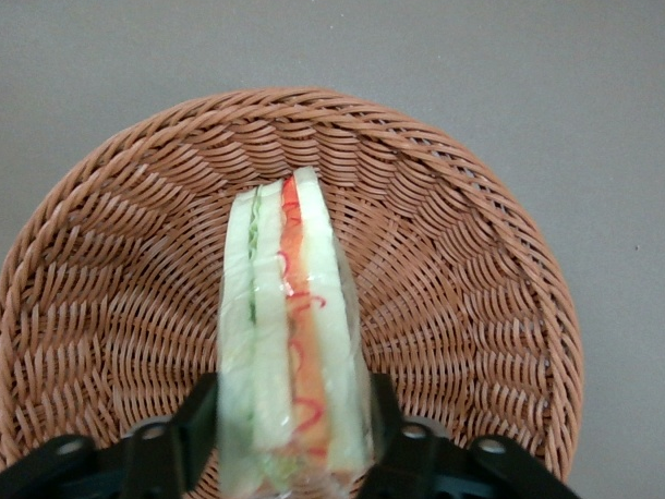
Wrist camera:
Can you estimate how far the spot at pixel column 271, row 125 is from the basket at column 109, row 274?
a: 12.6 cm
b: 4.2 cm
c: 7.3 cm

a

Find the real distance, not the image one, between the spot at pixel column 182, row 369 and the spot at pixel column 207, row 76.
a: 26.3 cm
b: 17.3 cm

b

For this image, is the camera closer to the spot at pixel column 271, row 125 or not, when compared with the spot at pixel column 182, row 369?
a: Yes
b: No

a

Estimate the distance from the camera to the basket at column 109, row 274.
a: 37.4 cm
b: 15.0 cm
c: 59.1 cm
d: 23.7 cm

d

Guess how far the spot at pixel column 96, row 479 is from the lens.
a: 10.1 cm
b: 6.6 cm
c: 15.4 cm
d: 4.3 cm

a

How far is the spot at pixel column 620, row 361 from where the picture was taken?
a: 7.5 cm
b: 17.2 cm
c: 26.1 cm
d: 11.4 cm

c

